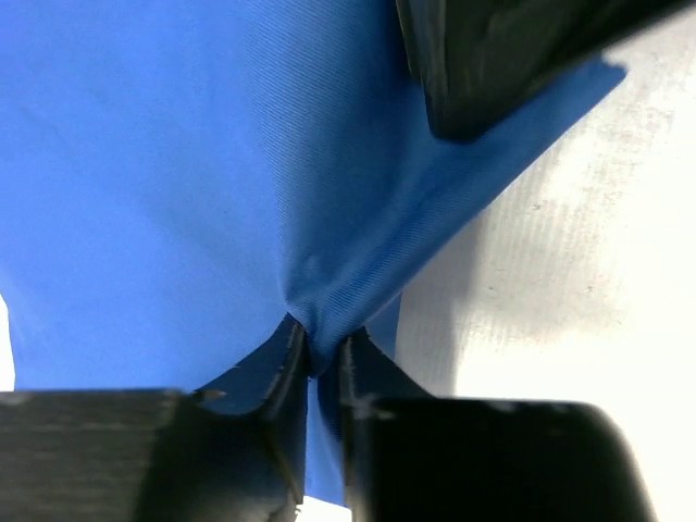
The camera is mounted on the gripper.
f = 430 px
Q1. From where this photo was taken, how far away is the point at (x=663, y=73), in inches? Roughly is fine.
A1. 5 inches.

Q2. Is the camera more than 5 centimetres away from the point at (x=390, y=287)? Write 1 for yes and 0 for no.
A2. 1

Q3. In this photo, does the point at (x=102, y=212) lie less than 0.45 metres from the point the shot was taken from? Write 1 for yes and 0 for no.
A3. 1

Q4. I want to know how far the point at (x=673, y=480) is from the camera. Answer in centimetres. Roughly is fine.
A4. 16 centimetres.

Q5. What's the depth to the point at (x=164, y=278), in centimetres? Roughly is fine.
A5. 21 centimetres.

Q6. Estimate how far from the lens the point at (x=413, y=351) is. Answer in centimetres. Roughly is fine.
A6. 20 centimetres.

